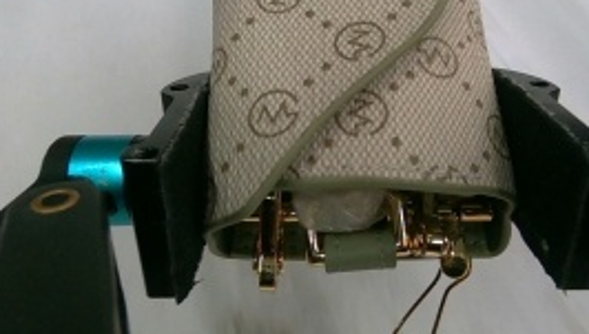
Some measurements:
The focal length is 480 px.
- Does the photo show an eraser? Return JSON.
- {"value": false}
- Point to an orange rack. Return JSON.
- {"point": null}
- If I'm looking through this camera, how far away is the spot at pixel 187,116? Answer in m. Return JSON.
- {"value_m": 0.087}
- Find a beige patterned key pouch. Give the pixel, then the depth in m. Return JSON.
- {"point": [353, 56], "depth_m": 0.085}
